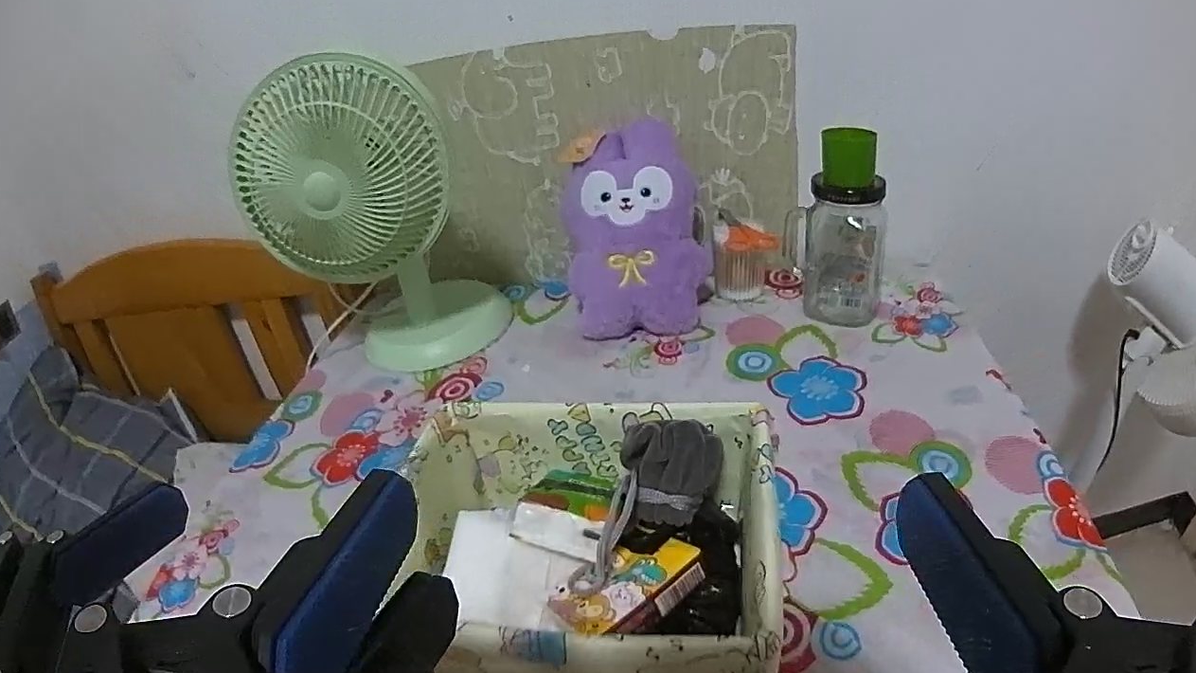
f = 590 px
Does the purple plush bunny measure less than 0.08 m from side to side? Nope
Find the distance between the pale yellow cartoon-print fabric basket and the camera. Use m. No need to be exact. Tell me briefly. 0.20 m or so.
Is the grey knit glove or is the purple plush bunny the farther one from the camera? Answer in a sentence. The purple plush bunny, it's more distant.
